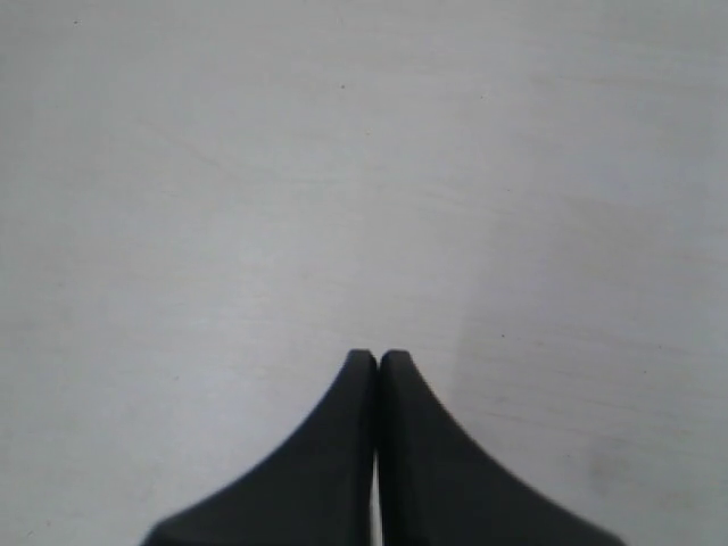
Where along the depth axis is the spot at (594, 420), counting from the camera in cm? Round it. Format: JSON
Answer:
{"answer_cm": 23}
Can you estimate how far the spot at (105, 130) is from the spot at (594, 420) in cm? Round it. Format: JSON
Answer:
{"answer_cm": 25}
Depth reading at the spot at (543, 296) in cm? Round it. Format: JSON
Answer:
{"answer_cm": 24}
The spot at (140, 90) is how far from the camera in cm? Round it. Format: JSON
Answer:
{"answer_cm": 27}
How far back from the lens is the spot at (167, 222) in cm? Round it. Format: JSON
Answer:
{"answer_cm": 25}
How far do you reckon the spot at (391, 316) is from the spot at (167, 222) in cm? Round it. Format: JSON
Answer:
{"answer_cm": 11}
What depth does the camera see the spot at (391, 316) at in cm? Round it. Format: JSON
Answer:
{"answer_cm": 24}
